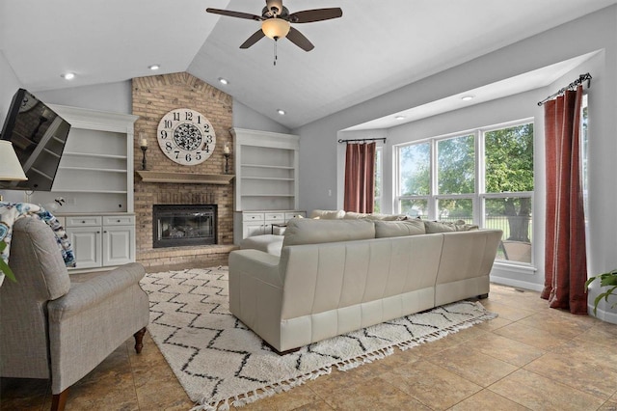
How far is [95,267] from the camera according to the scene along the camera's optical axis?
4820 millimetres

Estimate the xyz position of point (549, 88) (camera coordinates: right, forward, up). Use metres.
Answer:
(2.76, 3.71, 1.34)

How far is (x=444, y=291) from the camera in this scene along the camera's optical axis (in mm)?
3139

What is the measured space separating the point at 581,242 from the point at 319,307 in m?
2.69

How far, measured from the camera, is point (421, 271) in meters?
2.85

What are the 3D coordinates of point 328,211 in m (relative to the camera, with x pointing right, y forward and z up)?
(0.34, 5.59, -0.11)

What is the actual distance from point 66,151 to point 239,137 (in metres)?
2.86

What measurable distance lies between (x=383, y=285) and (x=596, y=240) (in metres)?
2.17

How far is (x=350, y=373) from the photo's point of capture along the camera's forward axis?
77.0 inches

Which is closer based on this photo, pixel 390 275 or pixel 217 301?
pixel 390 275

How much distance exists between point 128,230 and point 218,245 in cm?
167

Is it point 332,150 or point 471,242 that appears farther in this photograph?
point 332,150

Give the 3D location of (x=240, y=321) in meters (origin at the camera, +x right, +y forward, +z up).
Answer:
(-0.58, 2.77, -0.99)

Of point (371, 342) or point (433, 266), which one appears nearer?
point (371, 342)

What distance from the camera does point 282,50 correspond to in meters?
4.73

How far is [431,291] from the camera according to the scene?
303cm

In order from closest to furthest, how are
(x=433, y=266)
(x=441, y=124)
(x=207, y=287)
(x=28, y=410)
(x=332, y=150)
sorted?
1. (x=28, y=410)
2. (x=433, y=266)
3. (x=207, y=287)
4. (x=441, y=124)
5. (x=332, y=150)

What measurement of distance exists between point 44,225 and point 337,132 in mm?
5046

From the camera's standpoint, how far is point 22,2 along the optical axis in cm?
269

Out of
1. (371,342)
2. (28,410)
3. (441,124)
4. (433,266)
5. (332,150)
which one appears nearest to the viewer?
(28,410)

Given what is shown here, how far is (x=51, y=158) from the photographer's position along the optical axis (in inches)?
153

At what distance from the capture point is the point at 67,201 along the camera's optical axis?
5.20m

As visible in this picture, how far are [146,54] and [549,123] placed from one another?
527 cm
